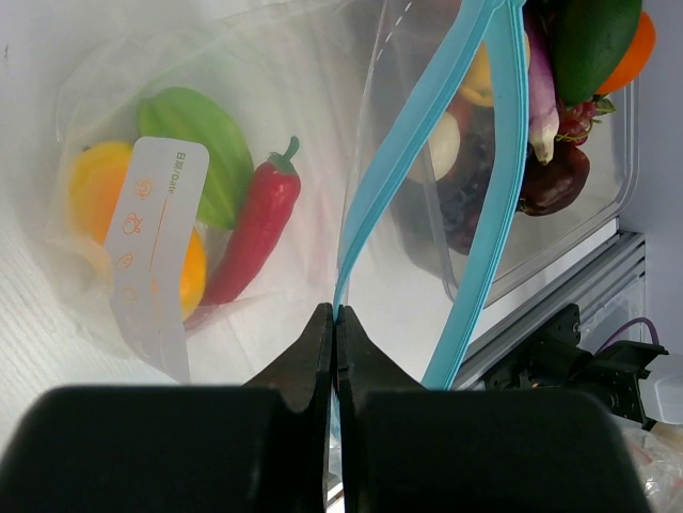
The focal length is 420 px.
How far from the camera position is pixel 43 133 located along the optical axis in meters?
0.251

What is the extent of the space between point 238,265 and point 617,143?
1.426 feet

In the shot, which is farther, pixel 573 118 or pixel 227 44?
pixel 573 118

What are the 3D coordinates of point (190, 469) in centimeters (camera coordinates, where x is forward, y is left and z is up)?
(2.9, 1.1, -1.5)

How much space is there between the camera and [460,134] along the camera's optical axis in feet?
1.149

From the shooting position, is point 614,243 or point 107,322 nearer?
point 107,322

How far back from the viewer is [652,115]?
1.969 ft

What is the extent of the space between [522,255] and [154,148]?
1.108ft

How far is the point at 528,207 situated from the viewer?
44.0 centimetres

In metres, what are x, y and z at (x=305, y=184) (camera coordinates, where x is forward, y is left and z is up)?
(0.349, 0.031, 0.064)

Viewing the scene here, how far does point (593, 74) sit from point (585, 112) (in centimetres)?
8.1

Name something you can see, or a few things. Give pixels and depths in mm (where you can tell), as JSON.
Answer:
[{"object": "zip-top bag", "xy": [288, 96], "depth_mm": 328}, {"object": "smooth light-blue zipper", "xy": [497, 182]}]

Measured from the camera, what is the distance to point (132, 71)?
269 mm

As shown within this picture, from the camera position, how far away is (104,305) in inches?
11.20

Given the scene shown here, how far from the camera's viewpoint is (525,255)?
0.409m

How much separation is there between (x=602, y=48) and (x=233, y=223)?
0.326m

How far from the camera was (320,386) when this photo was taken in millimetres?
78

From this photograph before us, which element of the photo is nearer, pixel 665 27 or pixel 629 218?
pixel 665 27
